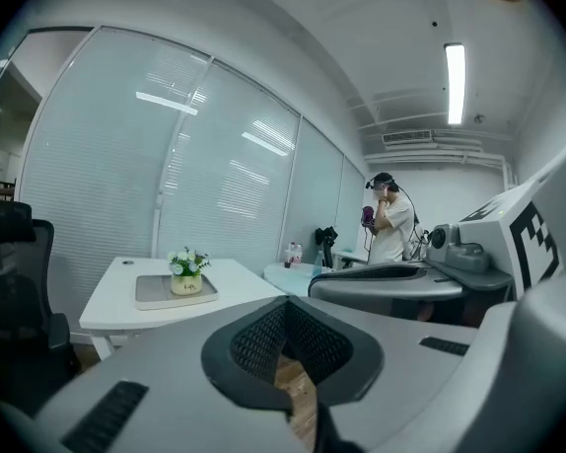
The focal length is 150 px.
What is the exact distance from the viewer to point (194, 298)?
0.490 metres

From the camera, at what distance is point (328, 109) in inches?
73.09

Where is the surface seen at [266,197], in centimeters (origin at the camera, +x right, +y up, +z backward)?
(-15.4, 27.0, -138.4)

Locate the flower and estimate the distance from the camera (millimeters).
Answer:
(186, 265), 489 millimeters

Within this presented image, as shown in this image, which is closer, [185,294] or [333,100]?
[185,294]

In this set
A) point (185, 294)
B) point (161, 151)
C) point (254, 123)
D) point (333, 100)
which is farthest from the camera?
point (333, 100)

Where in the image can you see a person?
[390, 224]

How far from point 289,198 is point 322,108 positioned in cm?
152.2

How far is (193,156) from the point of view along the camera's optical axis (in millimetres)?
919

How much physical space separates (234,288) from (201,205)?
671 millimetres

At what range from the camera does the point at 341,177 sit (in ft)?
7.477

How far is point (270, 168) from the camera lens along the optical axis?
1.365 meters

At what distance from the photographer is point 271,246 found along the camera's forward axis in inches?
58.99

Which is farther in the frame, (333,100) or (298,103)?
(333,100)

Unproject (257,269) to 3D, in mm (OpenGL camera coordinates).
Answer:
(-246, -427, -1422)

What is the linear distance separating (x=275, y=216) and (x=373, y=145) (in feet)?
10.176

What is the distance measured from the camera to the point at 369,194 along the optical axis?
9.687 ft

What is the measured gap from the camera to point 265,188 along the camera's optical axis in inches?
53.59

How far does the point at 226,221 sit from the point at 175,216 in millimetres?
389
